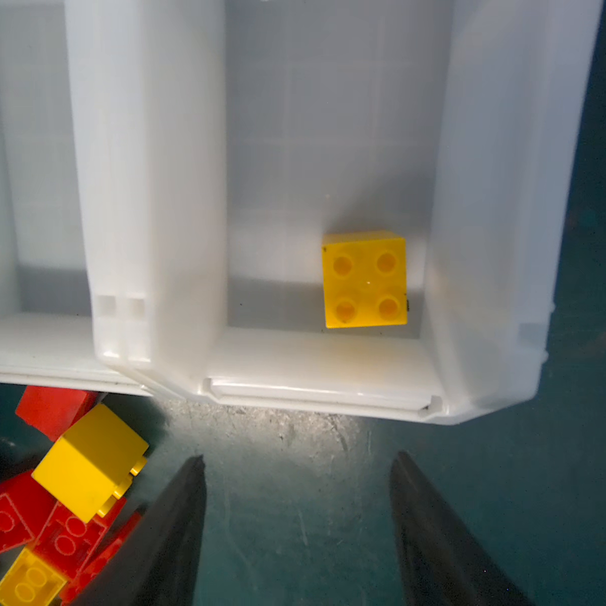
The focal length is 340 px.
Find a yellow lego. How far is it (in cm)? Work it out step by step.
Location: (364, 279)
Opposite edges: (323, 281), (406, 277)
Size in the image = sqrt((406 - 323)^2 + (281 - 277)^2) = 83 px
Actual size ≈ 3.2 cm
Depth = focal length * actual size / size in the image = 340 * 3.2 / 83 = 13.1 cm
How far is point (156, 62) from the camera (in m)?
0.099
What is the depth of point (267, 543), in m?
0.210
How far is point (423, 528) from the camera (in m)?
0.072
